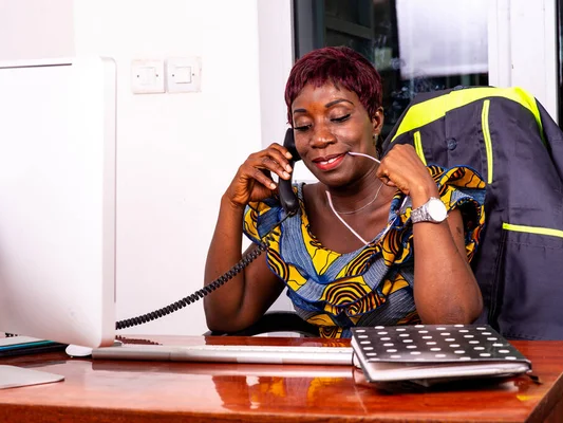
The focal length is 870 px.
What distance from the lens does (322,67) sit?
75.0 inches

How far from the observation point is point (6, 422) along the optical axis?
1.09 metres

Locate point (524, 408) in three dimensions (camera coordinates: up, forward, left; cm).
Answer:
(-21, 94, -26)

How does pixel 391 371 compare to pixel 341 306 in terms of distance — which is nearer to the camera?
pixel 391 371

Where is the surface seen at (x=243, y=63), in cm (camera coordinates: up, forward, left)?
(45, 269, 12)

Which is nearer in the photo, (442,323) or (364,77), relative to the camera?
(442,323)

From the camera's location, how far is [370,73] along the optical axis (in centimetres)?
193

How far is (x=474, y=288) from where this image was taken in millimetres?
1634

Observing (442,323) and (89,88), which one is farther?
(442,323)

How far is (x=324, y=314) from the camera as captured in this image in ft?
6.14

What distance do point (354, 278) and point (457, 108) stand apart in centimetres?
47

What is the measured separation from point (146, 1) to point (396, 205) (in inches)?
52.8

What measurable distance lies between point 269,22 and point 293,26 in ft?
0.28

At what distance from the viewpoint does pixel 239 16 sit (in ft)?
8.81

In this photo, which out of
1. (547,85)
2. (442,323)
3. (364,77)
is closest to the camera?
(442,323)

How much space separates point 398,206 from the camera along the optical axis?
1.80 metres

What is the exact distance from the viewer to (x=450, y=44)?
276 cm

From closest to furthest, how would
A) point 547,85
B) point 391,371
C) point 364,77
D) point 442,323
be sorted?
point 391,371 → point 442,323 → point 364,77 → point 547,85

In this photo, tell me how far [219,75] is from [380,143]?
78 centimetres

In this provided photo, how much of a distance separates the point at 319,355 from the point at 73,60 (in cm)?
54

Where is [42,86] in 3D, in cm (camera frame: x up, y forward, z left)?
(16, 111, 30)

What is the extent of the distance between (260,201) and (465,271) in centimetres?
58

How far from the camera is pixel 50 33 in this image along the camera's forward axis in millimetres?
2826
